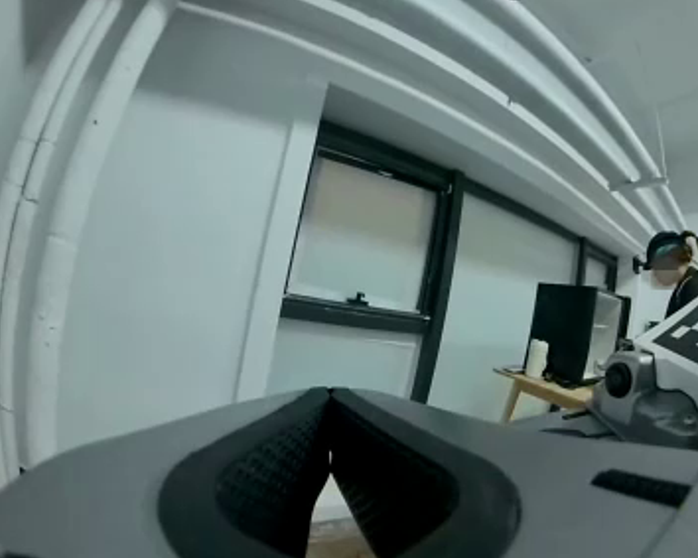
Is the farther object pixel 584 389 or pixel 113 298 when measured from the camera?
pixel 584 389

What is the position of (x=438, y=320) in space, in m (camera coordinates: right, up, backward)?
(0.490, -0.230, -1.611)

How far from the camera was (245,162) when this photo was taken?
910 millimetres

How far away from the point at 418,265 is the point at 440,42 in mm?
1093

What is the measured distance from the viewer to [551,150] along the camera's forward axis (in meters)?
1.526

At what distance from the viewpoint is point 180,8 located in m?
0.738

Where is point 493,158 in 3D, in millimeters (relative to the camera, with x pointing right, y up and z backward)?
(763, 607, -1394)

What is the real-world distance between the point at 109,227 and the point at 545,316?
1.948 meters

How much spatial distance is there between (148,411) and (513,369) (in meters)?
1.615

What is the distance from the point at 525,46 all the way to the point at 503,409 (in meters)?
2.220

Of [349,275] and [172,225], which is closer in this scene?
[172,225]

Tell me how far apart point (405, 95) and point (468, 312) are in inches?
50.22

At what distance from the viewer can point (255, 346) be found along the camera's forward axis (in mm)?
975

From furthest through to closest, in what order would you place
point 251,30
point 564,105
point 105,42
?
point 564,105, point 251,30, point 105,42

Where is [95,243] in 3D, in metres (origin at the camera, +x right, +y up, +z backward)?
(-0.781, 0.092, -0.733)

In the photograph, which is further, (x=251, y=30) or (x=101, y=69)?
(x=251, y=30)

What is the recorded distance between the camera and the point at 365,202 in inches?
57.69

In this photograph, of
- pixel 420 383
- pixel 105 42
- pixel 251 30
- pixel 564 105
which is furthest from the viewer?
pixel 420 383

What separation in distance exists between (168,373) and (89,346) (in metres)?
0.274

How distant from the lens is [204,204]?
34.19 inches

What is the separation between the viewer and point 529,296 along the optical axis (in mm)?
2054

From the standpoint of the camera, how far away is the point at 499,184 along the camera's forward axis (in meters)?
1.661

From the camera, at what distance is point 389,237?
154.2 centimetres
